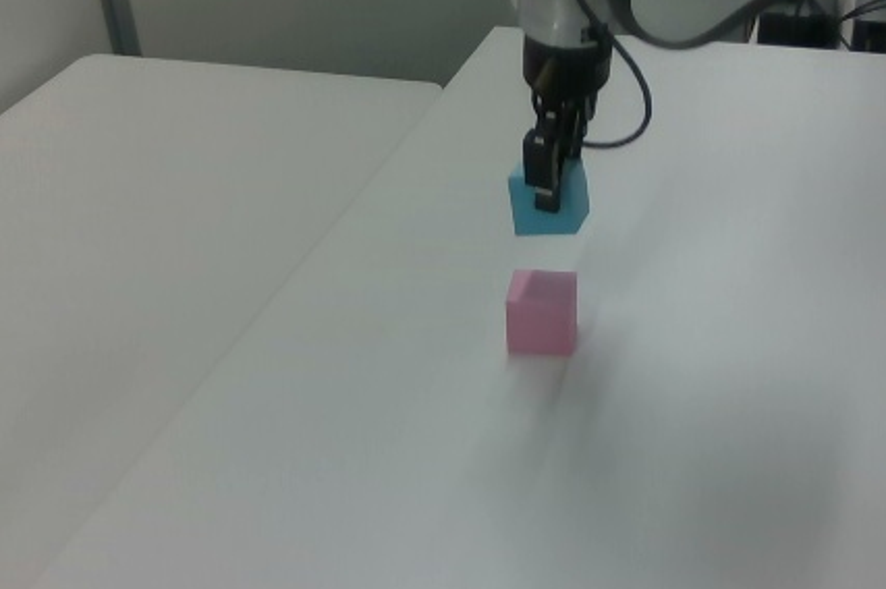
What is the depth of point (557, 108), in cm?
107.4
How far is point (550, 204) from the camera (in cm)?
114.7
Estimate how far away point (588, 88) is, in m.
1.061
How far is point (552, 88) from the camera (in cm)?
106.0
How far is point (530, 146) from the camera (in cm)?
107.5
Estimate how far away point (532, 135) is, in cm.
107.2
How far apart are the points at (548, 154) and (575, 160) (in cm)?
12.4
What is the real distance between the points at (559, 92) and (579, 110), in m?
0.040
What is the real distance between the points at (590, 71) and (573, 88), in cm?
1.9
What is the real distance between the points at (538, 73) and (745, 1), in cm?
22.5
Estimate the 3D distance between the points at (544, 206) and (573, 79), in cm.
13.8
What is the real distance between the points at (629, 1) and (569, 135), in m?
0.223
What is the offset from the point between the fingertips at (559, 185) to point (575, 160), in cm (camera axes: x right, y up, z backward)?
1.6, 2.5, -0.8
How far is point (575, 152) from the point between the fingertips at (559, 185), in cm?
3.5
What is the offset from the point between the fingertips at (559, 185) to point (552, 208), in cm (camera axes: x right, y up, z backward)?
-0.9, -2.5, 2.5
